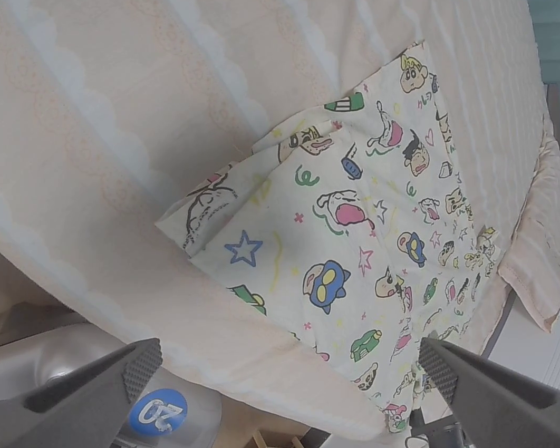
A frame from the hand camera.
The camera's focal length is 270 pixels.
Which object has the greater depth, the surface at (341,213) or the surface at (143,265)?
The surface at (341,213).
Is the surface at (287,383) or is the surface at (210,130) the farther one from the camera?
The surface at (287,383).
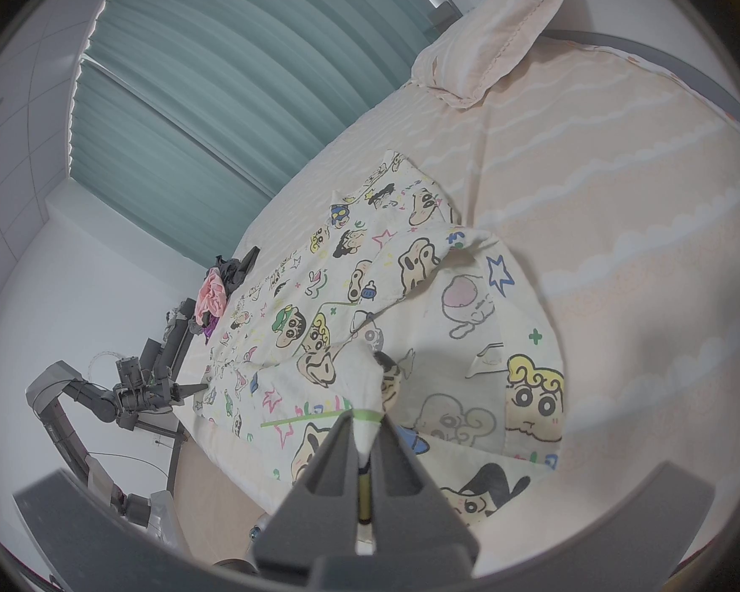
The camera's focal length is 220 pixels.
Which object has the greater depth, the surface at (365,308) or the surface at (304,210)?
The surface at (304,210).
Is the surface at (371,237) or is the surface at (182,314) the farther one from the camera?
The surface at (182,314).
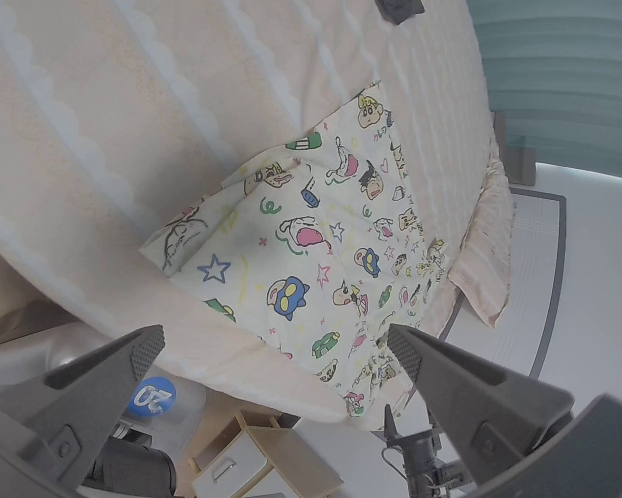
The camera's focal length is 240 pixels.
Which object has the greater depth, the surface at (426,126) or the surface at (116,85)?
The surface at (426,126).
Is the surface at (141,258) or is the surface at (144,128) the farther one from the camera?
The surface at (141,258).
